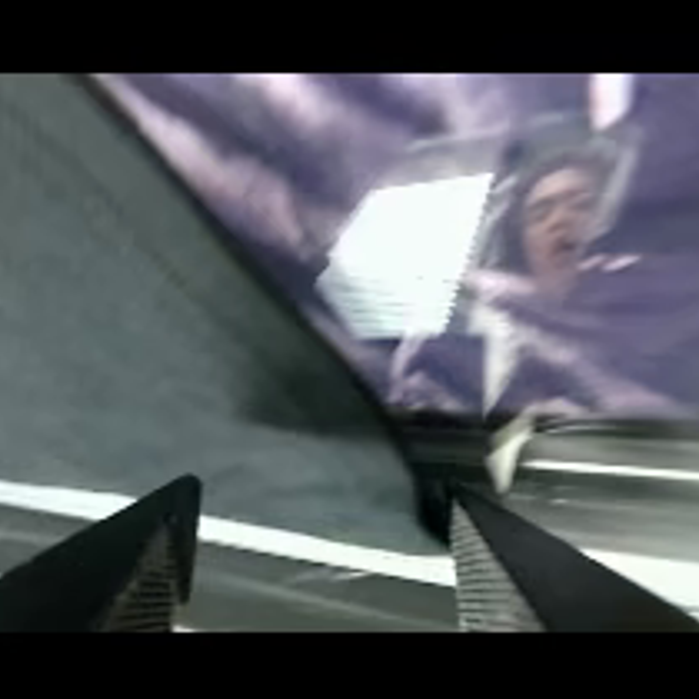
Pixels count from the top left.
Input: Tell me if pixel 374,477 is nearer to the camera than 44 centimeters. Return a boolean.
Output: true
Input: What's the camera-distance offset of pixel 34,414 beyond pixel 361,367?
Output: 6.6 centimeters
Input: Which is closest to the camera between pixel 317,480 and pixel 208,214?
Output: pixel 208,214
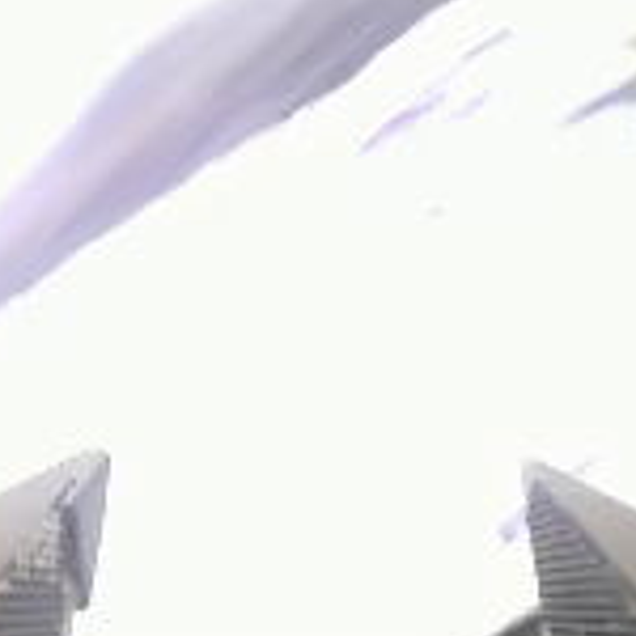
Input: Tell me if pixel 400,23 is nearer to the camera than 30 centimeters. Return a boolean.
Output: false
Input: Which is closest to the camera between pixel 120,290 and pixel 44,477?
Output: pixel 44,477
